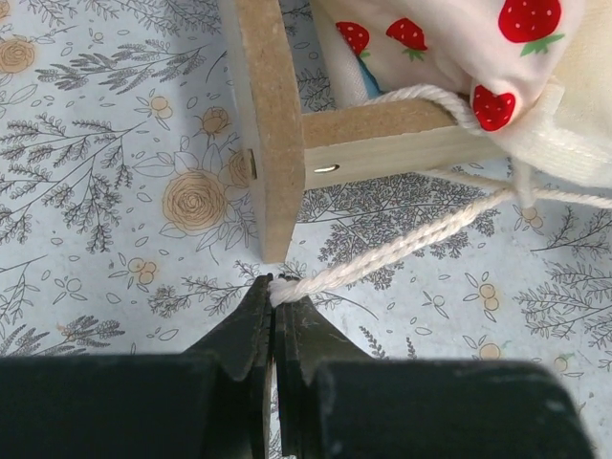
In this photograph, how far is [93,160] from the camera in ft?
0.820

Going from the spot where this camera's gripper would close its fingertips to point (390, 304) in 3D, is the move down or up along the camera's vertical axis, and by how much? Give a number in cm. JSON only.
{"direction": "down", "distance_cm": 2.4}

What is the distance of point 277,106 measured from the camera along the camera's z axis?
120 millimetres

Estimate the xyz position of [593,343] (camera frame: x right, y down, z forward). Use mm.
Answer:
(172, 69, 252)

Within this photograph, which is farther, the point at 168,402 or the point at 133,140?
the point at 133,140

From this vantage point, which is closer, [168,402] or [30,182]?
[168,402]

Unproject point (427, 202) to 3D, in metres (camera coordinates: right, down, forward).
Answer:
(0.077, -0.017, 0.265)

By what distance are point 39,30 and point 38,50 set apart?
0.016 metres

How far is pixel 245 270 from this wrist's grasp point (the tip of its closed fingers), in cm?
9.7

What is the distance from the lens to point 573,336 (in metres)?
0.252

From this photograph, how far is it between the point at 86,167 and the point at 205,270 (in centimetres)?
9.9

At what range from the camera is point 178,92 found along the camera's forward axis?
0.267 m

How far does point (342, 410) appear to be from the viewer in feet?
0.101

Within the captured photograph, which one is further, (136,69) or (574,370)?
(136,69)

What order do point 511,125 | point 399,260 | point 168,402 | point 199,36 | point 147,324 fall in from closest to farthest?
point 168,402
point 511,125
point 147,324
point 399,260
point 199,36

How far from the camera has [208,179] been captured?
0.834ft

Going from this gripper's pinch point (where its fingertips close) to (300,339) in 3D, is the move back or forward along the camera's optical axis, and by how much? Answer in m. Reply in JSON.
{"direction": "back", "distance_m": 0.064}

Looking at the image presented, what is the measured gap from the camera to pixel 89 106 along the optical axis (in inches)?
10.19

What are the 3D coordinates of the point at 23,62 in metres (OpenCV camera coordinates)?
(-0.187, -0.111, 0.262)

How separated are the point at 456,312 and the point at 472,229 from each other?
0.053m

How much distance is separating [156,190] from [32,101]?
10.3cm

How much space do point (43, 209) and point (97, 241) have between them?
39 mm

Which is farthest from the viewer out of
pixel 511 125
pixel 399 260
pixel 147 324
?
pixel 399 260

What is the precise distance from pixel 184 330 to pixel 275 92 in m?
0.159

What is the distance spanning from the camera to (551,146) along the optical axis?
141 millimetres

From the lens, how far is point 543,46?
128 millimetres

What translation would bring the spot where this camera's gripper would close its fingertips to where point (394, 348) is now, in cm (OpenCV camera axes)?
(6.0, 4.9, 9.0)
